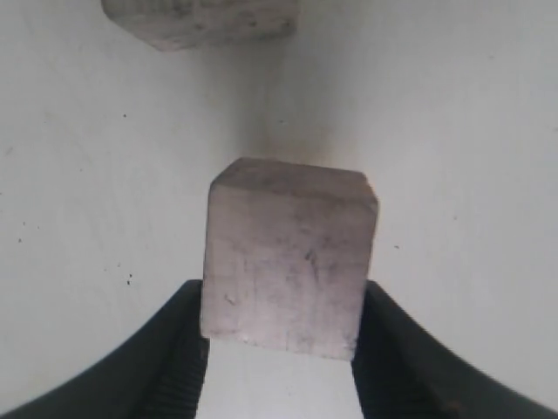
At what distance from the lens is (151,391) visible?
0.226 feet

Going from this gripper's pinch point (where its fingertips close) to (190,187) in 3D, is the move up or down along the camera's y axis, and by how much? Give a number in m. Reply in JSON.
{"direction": "up", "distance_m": 0.035}

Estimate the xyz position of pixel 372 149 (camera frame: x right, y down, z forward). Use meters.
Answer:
(0.034, -0.015, 0.154)

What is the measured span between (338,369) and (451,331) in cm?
10.7

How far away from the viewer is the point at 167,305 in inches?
3.78

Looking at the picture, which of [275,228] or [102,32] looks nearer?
[275,228]

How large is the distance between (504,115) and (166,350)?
0.134m

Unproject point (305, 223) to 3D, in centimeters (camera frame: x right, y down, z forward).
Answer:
(0.6, 0.6, 8.9)

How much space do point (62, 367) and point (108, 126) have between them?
0.098m

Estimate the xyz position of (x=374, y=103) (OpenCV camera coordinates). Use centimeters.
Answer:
(3.4, -3.1, 15.1)

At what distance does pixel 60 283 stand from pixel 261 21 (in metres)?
0.121

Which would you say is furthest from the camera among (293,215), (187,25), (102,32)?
(102,32)

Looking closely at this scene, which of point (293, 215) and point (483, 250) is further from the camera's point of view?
point (483, 250)

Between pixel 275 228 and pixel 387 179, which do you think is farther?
pixel 387 179

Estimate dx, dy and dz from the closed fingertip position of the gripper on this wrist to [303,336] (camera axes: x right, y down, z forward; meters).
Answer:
(0.004, -0.005, -0.033)

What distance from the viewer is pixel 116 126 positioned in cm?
15.5

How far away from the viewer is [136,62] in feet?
0.496

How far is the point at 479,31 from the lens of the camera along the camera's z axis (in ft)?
0.482

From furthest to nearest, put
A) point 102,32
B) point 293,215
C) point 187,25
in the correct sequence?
point 102,32, point 187,25, point 293,215

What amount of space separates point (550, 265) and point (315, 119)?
0.334ft

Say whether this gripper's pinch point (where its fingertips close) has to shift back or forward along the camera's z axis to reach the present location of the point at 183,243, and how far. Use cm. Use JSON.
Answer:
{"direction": "forward", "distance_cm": 4.1}

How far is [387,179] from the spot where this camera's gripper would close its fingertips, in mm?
64

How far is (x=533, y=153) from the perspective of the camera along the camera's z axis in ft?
0.501

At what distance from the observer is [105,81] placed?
0.500ft

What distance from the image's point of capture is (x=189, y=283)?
0.351ft

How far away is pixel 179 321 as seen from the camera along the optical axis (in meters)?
0.090
